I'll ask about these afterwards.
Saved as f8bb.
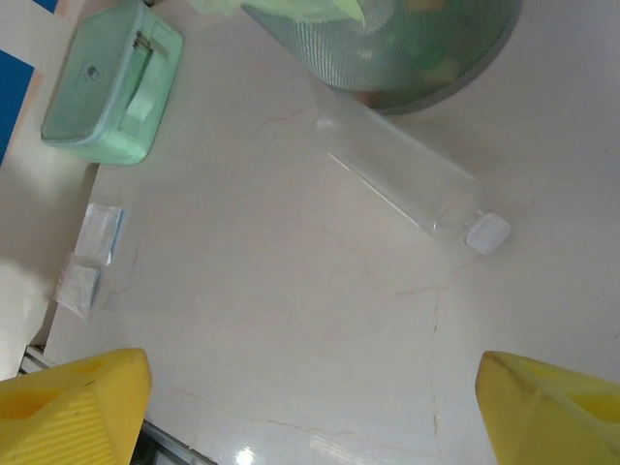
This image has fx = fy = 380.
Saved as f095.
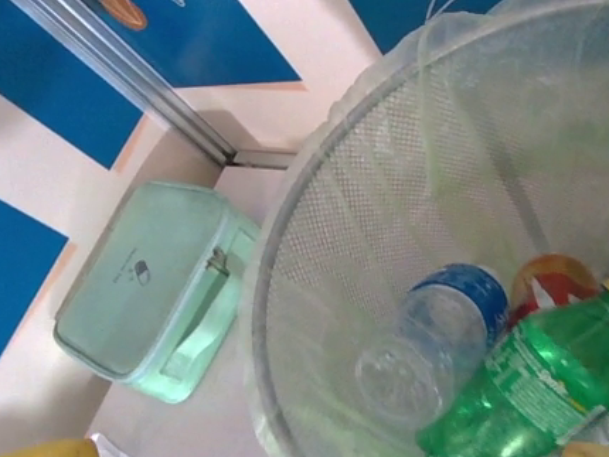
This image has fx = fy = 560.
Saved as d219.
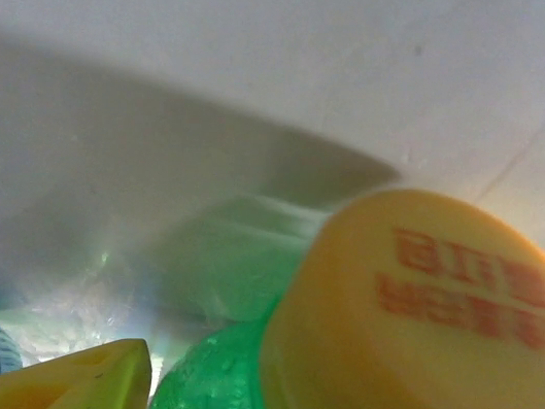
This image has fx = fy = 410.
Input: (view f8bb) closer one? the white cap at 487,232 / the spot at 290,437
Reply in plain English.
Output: The white cap at 487,232 is closest.
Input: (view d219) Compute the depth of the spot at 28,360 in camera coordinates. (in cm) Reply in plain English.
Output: The camera is 16.0 cm from the spot at 28,360.
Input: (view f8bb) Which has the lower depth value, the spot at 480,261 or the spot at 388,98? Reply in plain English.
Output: The spot at 480,261 is in front.
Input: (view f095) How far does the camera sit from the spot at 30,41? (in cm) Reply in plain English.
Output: It's roughly 68.9 cm from the lens.
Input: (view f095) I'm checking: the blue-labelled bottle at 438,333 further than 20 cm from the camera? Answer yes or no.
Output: Yes
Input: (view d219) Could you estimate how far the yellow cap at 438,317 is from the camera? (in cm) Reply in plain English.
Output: Estimated at 5.8 cm.
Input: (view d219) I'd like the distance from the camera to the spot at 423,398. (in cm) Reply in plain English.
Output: That's 5.3 cm.
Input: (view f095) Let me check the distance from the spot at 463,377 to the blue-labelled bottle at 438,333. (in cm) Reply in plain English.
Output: Roughly 2.9 cm in a straight line.
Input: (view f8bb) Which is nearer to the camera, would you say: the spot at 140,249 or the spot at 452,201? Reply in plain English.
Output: Closer: the spot at 452,201
